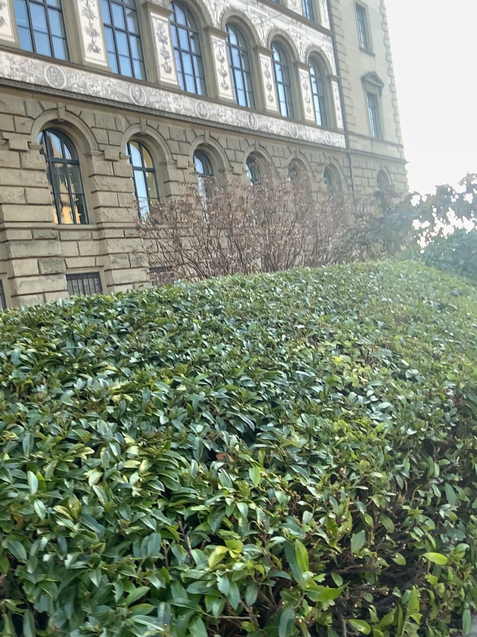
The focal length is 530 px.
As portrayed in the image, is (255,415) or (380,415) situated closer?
(255,415)

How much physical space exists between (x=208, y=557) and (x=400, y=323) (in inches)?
84.3

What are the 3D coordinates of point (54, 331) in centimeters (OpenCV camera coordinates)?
(-74, 8, 214)

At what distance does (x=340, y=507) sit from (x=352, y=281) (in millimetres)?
2189

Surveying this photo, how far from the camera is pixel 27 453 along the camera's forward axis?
1.51 meters

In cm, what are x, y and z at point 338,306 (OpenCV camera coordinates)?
(59, -3, 310)

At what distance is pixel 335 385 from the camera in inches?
88.7

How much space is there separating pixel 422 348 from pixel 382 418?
0.88 metres

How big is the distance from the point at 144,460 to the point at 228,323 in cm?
102

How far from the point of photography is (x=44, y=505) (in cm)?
138

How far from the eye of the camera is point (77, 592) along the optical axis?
3.94ft

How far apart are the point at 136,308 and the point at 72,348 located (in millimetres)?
474

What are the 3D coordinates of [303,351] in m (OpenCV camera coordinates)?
(0.30, 0.18, 2.44)

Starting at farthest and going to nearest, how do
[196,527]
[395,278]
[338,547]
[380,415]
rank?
1. [395,278]
2. [380,415]
3. [338,547]
4. [196,527]

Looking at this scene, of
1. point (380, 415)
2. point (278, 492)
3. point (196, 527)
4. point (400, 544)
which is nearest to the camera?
point (196, 527)

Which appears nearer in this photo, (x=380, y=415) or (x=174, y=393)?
(x=174, y=393)

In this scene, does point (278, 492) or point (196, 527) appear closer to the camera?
point (196, 527)

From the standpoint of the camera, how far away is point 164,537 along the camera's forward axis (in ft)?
4.51

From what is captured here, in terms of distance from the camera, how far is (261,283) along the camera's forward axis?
3.18m

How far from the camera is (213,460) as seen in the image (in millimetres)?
1700

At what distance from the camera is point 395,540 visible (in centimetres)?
189

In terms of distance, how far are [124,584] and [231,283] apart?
84.3 inches

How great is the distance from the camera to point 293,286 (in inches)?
126
